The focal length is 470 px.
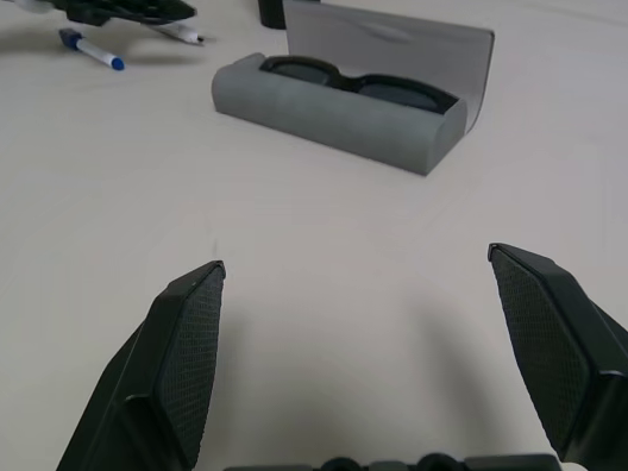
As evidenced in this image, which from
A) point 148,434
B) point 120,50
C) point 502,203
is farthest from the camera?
point 120,50

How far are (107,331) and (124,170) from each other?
4.43 inches

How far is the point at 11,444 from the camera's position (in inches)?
5.60

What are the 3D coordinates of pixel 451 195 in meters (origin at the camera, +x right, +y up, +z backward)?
(0.074, 0.021, -0.250)

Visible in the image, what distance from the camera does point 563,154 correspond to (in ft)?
0.94

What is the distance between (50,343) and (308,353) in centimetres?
9.5

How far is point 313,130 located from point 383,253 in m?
0.10

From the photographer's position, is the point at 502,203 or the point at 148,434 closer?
the point at 148,434

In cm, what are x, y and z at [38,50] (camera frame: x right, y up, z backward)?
(-23.7, 15.9, -40.7)

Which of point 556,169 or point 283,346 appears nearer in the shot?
point 283,346

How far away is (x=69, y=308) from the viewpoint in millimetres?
183

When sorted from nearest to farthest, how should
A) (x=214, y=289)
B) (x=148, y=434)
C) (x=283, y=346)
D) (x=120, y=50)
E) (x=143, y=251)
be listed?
(x=148, y=434) → (x=214, y=289) → (x=283, y=346) → (x=143, y=251) → (x=120, y=50)

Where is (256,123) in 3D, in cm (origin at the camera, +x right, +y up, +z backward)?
(-3.6, 7.1, -29.8)

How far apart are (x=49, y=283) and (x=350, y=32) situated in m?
0.26

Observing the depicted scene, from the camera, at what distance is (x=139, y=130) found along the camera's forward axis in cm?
29.4

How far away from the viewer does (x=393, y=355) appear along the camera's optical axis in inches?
6.76

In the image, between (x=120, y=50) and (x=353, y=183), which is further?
(x=120, y=50)

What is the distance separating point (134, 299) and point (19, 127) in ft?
0.59

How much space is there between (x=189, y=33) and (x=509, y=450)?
40.3 cm

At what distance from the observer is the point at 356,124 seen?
256 mm

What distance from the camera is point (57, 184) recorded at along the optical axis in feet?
0.81

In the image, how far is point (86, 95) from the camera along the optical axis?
0.33 m

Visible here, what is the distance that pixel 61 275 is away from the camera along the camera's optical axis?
0.20 m
